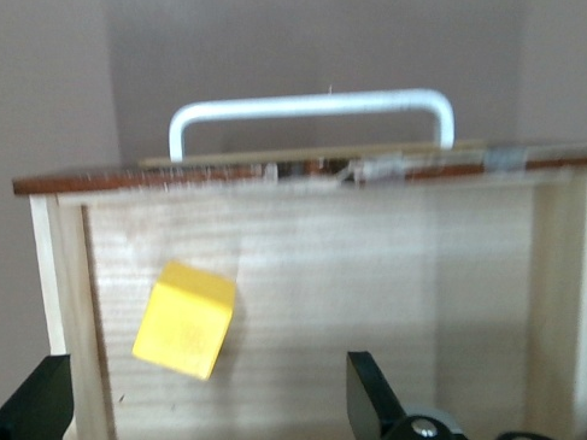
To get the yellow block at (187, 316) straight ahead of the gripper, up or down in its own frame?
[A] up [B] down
B
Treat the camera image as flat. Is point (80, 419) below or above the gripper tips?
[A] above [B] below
B
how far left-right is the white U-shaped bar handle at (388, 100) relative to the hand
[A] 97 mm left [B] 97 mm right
B
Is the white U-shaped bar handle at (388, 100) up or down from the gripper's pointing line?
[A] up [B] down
A
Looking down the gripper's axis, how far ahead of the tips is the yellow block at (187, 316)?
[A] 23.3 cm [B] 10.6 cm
B
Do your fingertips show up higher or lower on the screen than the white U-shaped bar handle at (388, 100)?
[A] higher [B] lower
B
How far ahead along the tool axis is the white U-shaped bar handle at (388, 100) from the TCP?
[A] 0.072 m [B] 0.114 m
B
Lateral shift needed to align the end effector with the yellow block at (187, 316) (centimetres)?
1.9 cm left
